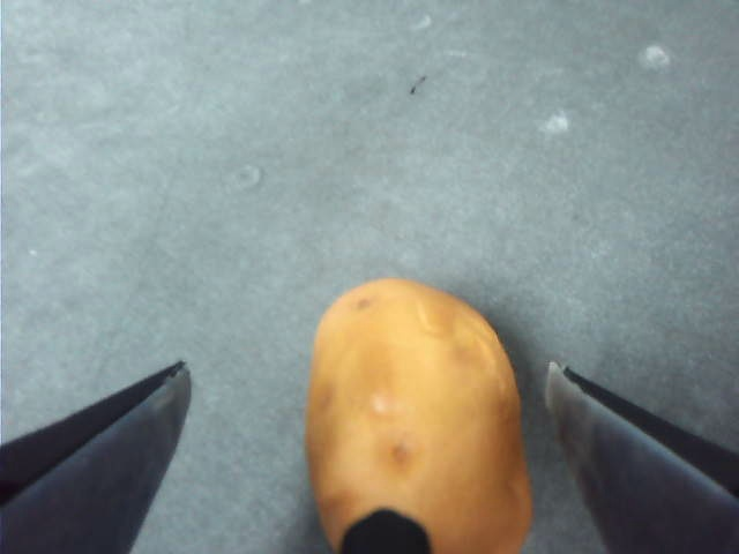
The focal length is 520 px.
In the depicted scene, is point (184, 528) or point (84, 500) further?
point (184, 528)

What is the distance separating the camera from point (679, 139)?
0.739 ft

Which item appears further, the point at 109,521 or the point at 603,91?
the point at 603,91

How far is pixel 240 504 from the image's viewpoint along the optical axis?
0.555 feet

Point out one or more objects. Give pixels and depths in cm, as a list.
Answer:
- potato (416,420): 11.8 cm

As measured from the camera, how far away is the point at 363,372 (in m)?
0.130

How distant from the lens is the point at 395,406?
120 millimetres

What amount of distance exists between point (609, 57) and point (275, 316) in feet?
0.675

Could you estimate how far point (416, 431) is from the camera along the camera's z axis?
0.381 feet

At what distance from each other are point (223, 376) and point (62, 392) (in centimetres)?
6.3

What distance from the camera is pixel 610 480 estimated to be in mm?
107

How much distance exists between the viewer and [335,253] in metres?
0.217

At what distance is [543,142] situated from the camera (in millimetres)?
235

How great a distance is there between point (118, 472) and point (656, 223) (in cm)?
19.9

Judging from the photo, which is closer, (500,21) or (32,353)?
(32,353)

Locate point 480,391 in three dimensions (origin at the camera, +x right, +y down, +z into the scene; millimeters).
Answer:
(25, 28, 127)

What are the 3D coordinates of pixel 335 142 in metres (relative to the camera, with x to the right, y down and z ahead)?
(-0.021, -0.064, 0.252)

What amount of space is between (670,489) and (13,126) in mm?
348
